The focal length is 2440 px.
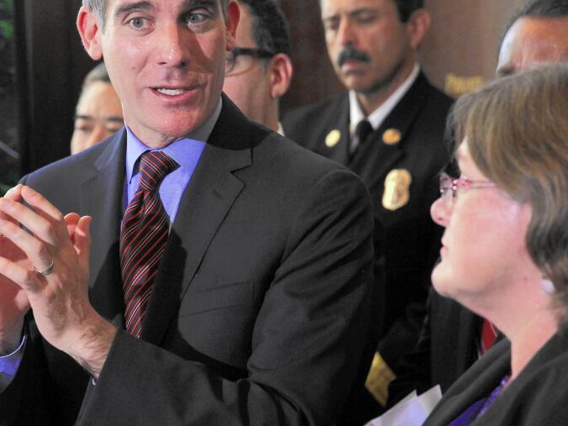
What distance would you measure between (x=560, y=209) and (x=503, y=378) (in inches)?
18.8

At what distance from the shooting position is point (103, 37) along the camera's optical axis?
3961 millimetres

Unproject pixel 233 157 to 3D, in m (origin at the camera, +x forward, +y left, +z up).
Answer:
(3.87, 0.08, 0.09)

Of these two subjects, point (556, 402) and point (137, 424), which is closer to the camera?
point (556, 402)

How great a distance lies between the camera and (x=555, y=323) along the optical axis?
300cm

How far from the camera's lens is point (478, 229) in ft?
9.91

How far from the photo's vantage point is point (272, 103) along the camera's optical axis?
21.4ft

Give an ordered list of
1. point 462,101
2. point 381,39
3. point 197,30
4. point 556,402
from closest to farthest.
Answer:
point 556,402 < point 462,101 < point 197,30 < point 381,39

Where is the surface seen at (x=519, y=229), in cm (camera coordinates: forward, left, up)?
(297, -29, -2)

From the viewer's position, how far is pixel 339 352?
358 cm

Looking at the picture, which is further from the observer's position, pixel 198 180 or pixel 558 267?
pixel 198 180

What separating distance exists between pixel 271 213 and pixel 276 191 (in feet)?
0.20

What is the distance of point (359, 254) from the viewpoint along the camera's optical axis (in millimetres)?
3696

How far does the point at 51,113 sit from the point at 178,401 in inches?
278

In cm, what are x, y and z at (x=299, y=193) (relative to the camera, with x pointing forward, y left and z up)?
(373, -2, 3)

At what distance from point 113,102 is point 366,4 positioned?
137 centimetres

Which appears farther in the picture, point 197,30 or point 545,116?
point 197,30

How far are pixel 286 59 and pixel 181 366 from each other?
10.4ft

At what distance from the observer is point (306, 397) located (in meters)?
3.49

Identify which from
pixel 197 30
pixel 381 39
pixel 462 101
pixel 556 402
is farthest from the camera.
pixel 381 39

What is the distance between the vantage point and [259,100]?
639 centimetres

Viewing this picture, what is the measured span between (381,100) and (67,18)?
2.87 m

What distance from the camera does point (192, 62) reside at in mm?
3814
